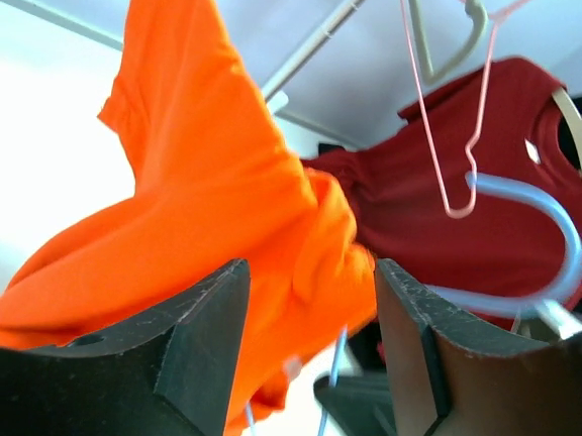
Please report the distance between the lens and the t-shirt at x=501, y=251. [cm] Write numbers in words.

Forty-eight centimetres

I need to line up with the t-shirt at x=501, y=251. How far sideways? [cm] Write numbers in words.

Right by twenty-two centimetres

